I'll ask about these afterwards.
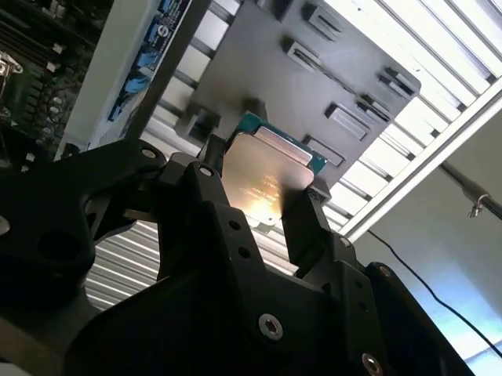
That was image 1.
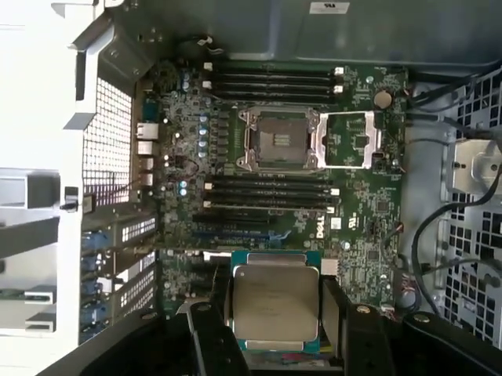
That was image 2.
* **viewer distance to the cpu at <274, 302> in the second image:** 15.5 centimeters.
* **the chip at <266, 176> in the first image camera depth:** 14.2 centimeters.
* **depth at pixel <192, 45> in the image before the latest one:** 33.2 centimeters.
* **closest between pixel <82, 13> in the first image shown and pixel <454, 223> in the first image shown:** Pixel <82, 13> in the first image shown.
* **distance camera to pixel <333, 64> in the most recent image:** 35.5 centimeters.
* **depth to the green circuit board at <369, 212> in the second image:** 36.4 centimeters.
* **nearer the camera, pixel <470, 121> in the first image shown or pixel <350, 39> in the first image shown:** Pixel <350, 39> in the first image shown.
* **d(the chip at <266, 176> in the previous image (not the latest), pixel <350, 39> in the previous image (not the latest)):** 25.8 centimeters.
